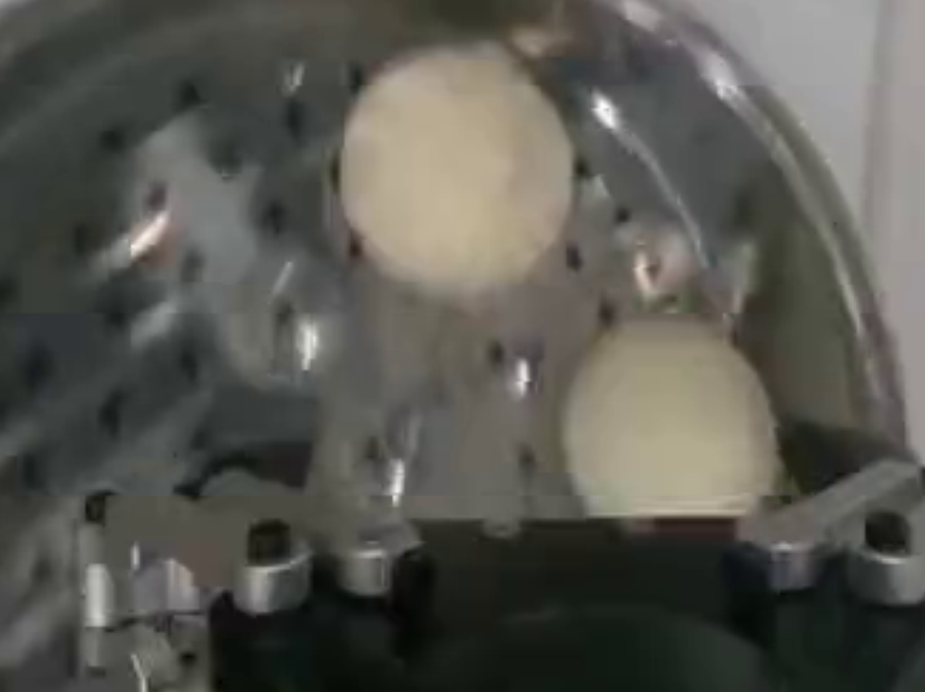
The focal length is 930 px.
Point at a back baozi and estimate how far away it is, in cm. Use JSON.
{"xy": [456, 169], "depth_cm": 27.5}
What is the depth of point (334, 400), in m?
0.290
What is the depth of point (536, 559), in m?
0.128
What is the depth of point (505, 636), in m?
0.111
